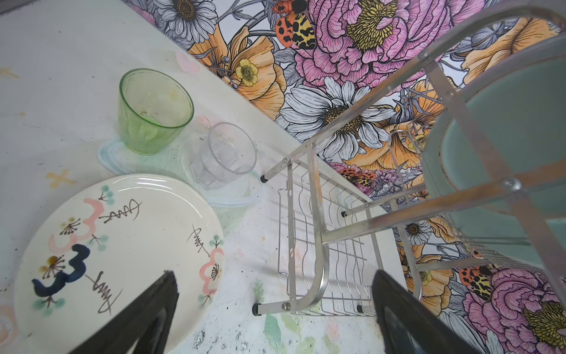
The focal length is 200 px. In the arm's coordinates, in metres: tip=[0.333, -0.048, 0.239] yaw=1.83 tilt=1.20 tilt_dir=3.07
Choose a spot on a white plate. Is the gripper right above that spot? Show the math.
White plate: at (152, 223)
Spot straight below the gripper: (150, 306)
Offset right in the picture ≈ -0.029 m
Offset up in the picture ≈ 0.087 m
Picture right, in the arm's axes = (cos(yaw), sin(yaw)) = (cos(1.83), sin(1.83)) = (-0.256, 0.967)
Picture up, in the arm's axes = (-sin(yaw), cos(yaw)) = (-0.967, -0.256)
Move = offset right × picture right + offset up × picture up = -0.029 × (-0.256, 0.967) + 0.087 × (-0.967, -0.256) = (-0.077, -0.050) m
Goal = tip + move = (0.333, -0.048) + (-0.077, -0.050) = (0.256, -0.098) m
Distance to move = √((-0.077)² + (-0.050)²) = 0.092 m
Lined up (within 0.02 m)? 0.092 ≥ 0.02, so no
